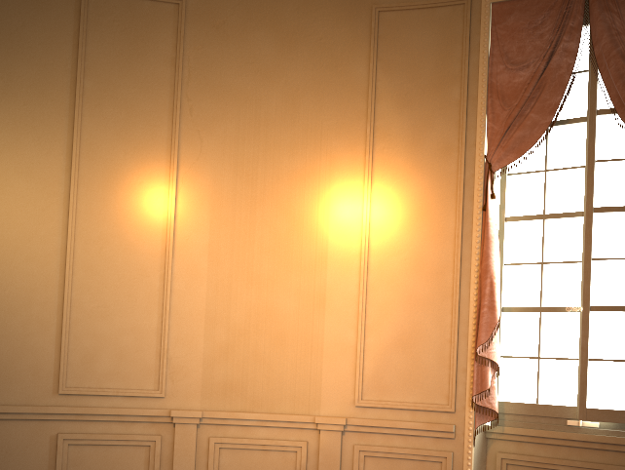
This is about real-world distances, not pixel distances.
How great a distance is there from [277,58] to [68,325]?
2.37 meters

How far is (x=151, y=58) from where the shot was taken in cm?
626

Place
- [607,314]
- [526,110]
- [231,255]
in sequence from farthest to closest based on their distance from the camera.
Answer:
1. [231,255]
2. [526,110]
3. [607,314]

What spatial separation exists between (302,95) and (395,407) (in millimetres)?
2298

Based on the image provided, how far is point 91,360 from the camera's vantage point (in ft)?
19.3

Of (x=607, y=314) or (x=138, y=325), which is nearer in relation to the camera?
(x=607, y=314)

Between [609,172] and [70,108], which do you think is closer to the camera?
[609,172]

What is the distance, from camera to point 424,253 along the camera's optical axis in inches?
232

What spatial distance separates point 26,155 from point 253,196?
1536 mm

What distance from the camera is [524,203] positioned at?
5.88m

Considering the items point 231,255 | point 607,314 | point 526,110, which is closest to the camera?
point 607,314

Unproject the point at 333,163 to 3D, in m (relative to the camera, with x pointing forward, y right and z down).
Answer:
(6.17, 0.15, -0.50)

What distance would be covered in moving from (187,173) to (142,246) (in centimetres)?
61

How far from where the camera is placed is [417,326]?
19.2 feet

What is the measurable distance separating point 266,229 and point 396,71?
1429 millimetres

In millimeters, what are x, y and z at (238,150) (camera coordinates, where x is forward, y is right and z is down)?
(6240, -520, -590)

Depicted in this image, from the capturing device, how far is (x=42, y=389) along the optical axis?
574 cm

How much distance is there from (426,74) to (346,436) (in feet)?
8.39

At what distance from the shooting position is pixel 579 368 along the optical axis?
5428 mm

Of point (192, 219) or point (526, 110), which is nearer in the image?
point (526, 110)

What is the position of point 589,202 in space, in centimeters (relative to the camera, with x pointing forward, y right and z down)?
(545, 175, -20)

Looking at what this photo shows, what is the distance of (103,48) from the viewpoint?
618 cm

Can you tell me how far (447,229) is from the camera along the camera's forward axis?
5.87 meters
